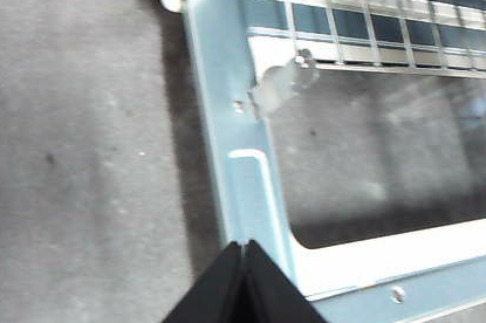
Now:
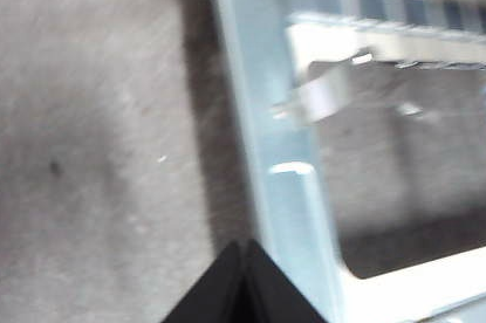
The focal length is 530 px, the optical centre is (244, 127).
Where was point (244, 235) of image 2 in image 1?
[213, 218]
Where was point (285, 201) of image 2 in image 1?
[240, 182]
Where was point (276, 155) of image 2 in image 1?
[233, 143]
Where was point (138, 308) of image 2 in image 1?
[120, 275]
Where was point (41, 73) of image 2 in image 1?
[40, 81]
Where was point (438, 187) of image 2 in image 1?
[399, 183]
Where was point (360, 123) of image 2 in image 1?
[323, 125]
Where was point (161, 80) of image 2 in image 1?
[142, 87]
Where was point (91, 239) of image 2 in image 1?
[81, 217]
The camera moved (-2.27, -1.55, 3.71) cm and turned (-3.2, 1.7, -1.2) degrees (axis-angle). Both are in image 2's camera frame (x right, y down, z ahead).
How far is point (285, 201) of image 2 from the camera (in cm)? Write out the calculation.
Same point in image 1: (240, 182)
Lens distortion: small
Without the rotation = (240, 182) rotated by (3.2, -1.7, 1.2) degrees = (223, 152)
Parallax in x = 223 - 285 = -62 px
Pixels from centre = 223 - 244 = -21 px
Depth = (focal length × move right - pixels from centre × move ahead) / parallax = (530 × (-2.27) - (-21) × 3.71) / (-62) = (-1203.1 - (-77.91)) / (-62) = -1125.19 / (-62) = 18.1 cm
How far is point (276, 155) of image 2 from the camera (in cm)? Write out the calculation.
Same point in image 1: (233, 143)
Lens distortion: small
Without the rotation = (233, 143) rotated by (3.2, -1.7, 1.2) degrees = (217, 113)
Parallax in x = 217 - 276 = -59 px
Pixels from centre = 217 - 244 = -27 px
Depth = (focal length × move right - pixels from centre × move ahead) / parallax = (530 × (-2.27) - (-27) × 3.71) / (-59) = (-1203.1 - (-100.17)) / (-59) = -1102.93 / (-59) = 18.7 cm
